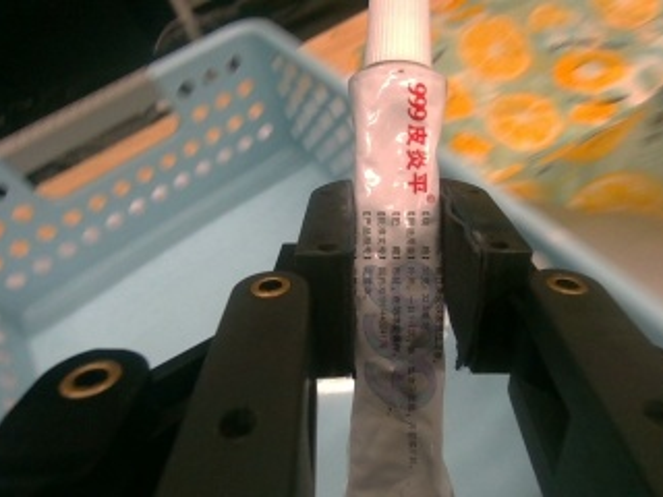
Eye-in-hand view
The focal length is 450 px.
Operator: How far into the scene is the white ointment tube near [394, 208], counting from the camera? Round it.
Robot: I'd say 0.10 m.
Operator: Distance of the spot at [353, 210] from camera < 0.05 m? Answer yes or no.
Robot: No.
